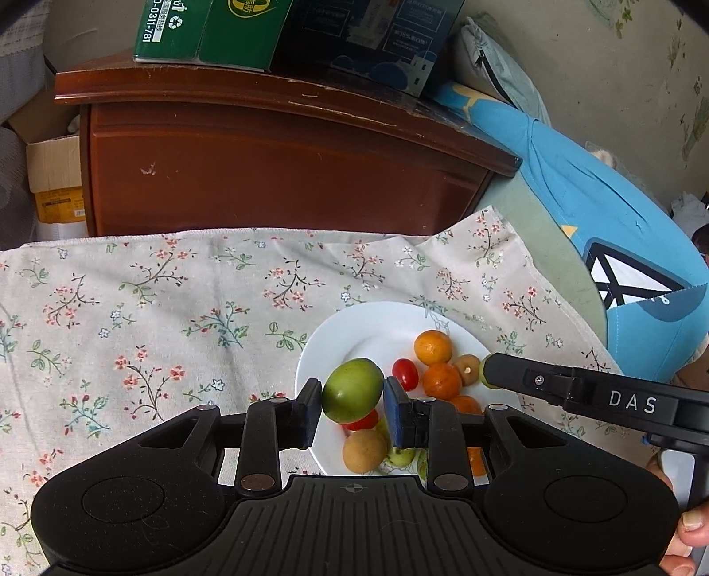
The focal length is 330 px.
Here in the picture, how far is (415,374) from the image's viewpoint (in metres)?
0.25

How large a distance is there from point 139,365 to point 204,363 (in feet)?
0.16

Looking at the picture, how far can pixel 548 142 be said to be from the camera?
30.8 cm

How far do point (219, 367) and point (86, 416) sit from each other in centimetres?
10.5

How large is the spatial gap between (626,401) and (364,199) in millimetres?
312

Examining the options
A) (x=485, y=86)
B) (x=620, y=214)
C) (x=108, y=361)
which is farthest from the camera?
(x=485, y=86)

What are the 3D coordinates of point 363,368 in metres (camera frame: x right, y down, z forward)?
(0.003, 0.028, 0.145)

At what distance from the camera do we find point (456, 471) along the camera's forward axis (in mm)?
64

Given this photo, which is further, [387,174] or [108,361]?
[387,174]

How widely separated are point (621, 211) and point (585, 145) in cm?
80.1

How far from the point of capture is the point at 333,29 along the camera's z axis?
0.37 meters

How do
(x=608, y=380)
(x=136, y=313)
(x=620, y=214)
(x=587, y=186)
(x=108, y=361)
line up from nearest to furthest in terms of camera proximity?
(x=608, y=380)
(x=108, y=361)
(x=136, y=313)
(x=620, y=214)
(x=587, y=186)

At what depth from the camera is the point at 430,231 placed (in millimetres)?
415

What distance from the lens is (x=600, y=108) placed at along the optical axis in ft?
2.23

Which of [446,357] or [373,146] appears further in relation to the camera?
[373,146]

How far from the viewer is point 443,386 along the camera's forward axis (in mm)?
245

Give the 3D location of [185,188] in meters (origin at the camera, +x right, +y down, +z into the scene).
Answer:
(-0.156, -0.109, 0.262)

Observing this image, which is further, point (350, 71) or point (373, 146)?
point (350, 71)

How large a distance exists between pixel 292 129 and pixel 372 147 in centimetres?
8.1

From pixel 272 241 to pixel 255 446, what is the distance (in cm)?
27.0

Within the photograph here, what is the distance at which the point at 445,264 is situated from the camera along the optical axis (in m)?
0.41

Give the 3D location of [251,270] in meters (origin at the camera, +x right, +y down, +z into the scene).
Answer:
(-0.092, -0.032, 0.282)

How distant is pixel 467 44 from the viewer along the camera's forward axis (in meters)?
0.34
